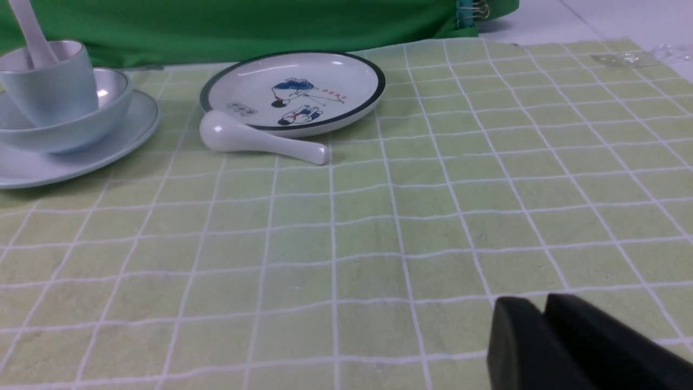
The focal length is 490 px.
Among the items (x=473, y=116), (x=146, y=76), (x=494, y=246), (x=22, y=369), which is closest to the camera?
(x=22, y=369)

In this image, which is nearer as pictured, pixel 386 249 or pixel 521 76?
pixel 386 249

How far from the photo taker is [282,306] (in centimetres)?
30.7

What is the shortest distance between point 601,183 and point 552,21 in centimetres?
39.2

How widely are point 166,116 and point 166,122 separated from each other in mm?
12

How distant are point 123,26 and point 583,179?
556 mm

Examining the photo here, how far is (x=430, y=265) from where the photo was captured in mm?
328

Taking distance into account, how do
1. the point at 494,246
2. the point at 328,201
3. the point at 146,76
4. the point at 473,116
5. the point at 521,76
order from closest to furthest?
the point at 494,246 < the point at 328,201 < the point at 473,116 < the point at 521,76 < the point at 146,76

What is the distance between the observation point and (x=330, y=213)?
0.38 metres

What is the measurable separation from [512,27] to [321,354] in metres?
0.57

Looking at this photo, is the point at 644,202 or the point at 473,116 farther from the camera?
the point at 473,116

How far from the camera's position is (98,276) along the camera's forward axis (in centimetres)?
33.8

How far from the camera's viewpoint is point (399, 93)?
53.4 cm

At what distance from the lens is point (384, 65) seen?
59.2 centimetres

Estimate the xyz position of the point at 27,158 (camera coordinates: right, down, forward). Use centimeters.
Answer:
(-30.4, -4.2, 45.7)

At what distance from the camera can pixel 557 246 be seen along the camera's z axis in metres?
0.34

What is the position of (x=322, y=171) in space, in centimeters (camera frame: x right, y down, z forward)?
(-2.9, -2.8, 42.4)

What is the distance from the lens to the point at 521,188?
38.9 cm

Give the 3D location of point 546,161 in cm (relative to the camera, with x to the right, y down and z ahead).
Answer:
(16.1, -3.6, 41.8)

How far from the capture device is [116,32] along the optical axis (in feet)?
2.01

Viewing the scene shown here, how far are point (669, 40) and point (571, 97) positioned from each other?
0.22 meters

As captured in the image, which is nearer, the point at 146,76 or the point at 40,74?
the point at 40,74

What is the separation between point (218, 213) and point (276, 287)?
0.10 m
